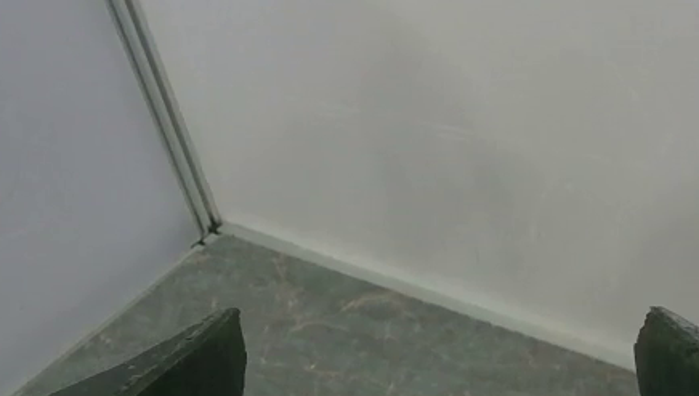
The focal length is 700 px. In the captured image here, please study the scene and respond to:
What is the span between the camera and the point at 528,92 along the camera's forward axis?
652mm

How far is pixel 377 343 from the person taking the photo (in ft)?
2.69

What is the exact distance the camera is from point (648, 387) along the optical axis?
0.13 m

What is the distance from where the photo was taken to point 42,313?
973mm

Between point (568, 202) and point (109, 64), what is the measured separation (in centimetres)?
63.2

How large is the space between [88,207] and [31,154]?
10.7 cm

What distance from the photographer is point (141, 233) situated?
107.0 centimetres

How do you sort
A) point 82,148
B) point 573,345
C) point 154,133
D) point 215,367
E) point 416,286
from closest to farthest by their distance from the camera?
point 215,367 → point 573,345 → point 416,286 → point 82,148 → point 154,133

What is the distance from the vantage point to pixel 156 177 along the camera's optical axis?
106.9cm

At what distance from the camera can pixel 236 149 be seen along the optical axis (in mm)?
1008

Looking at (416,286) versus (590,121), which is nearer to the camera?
(590,121)

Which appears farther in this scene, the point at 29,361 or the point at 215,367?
the point at 29,361

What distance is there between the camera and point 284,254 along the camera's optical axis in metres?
1.01

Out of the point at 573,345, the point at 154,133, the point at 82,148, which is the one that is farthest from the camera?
the point at 154,133

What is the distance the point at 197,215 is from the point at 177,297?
185 millimetres

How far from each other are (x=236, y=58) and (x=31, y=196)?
1.021ft

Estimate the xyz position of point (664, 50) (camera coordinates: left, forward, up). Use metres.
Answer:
(-0.259, 0.548, 0.122)

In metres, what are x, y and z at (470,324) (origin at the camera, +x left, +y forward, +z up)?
(-0.146, 0.814, -0.152)

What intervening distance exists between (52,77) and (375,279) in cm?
47.2

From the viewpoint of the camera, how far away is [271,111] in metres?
0.91

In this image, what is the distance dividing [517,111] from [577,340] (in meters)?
0.28

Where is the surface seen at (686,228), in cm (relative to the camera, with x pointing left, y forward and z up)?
(-31.7, 61.5, -2.8)

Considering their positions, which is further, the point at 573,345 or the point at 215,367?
the point at 573,345
